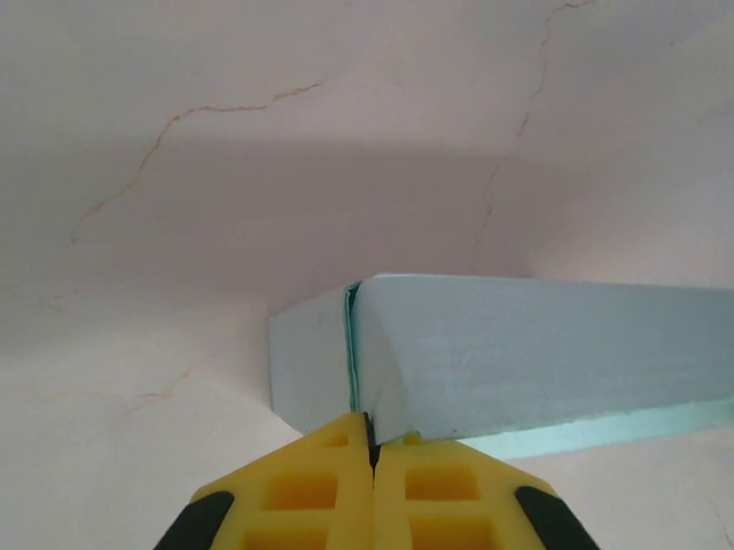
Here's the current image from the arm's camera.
From where the picture was taken, the box at column 539, row 345 is about 10.4 centimetres away.
The estimated depth of the spot at pixel column 239, row 456 from the camera is 17.8 centimetres.
The real-world distance between the spot at pixel column 239, row 456 and the box at column 539, row 345 is approximately 12.9 centimetres.
Between the spot at pixel column 572, row 234 and the spot at pixel column 666, row 360, the distance is 15.4 centimetres.
The distance between the lens and the spot at pixel column 24, row 439 is 15.3 centimetres.
Measured point to point, the spot at pixel column 24, row 439 and the spot at pixel column 108, row 78 are 13.7 centimetres apart.
Measured from the camera, the spot at pixel column 531, row 75 is 26.6 centimetres away.
Looking through the camera, the spot at pixel column 572, row 234 is about 26.1 centimetres away.
